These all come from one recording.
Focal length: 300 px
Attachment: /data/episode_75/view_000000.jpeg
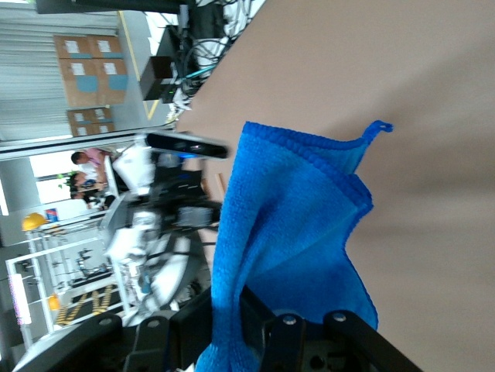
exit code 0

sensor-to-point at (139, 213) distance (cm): 27
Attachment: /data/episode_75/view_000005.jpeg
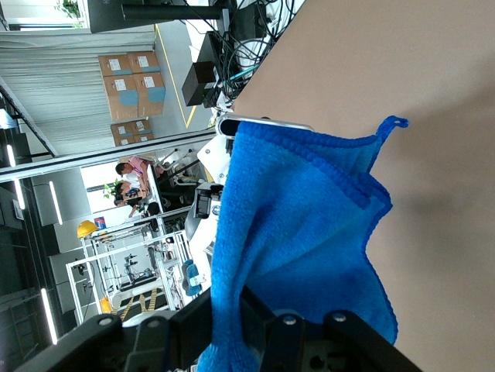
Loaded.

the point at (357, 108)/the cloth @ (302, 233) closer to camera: cloth @ (302, 233)
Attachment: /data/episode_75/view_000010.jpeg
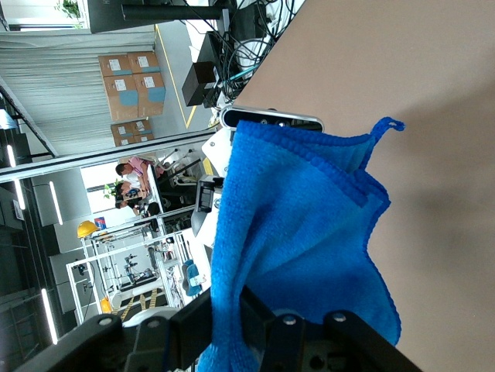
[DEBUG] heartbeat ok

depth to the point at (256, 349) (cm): 9
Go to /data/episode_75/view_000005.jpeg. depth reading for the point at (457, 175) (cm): 40
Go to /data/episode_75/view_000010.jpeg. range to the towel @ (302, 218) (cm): 14
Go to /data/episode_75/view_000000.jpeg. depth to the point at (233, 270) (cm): 13
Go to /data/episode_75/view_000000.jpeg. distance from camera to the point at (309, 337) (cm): 10
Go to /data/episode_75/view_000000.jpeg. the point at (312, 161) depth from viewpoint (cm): 14
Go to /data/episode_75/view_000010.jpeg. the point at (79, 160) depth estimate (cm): 102
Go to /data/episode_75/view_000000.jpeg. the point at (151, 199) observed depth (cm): 26
